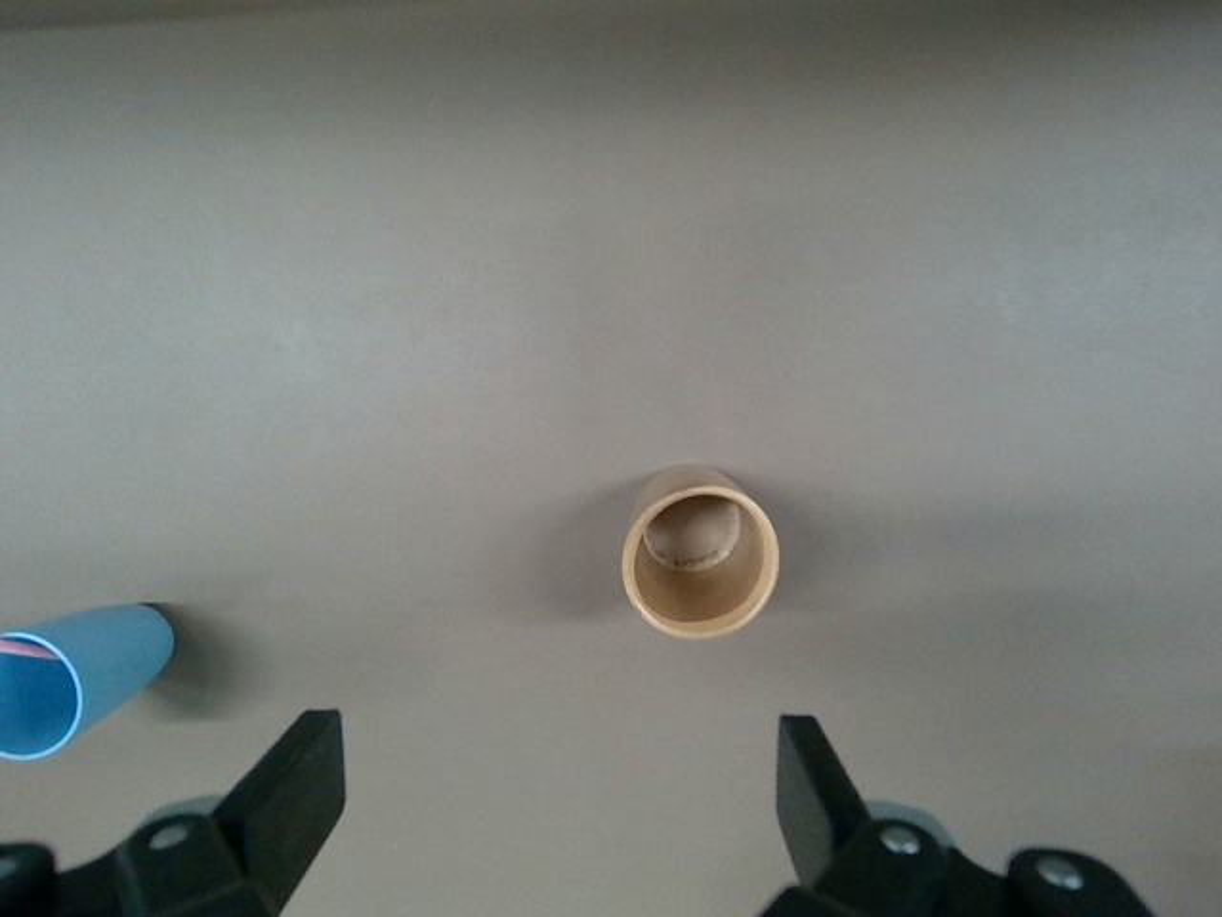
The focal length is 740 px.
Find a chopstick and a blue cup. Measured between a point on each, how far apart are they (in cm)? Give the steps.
Chopstick: pixel (18, 648), depth ≈ 46.3 cm
Blue cup: pixel (79, 679), depth ≈ 43.5 cm
Difference in the image plane ≈ 6.0 cm
Depth difference = 46.3 - 43.5 = 2.8 cm
Distance = √(difference in the image plane² + depth difference²) = √(6.0² + 2.8²) = 6.6 cm
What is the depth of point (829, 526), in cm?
50.2
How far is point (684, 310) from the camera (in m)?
0.493
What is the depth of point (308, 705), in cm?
53.4
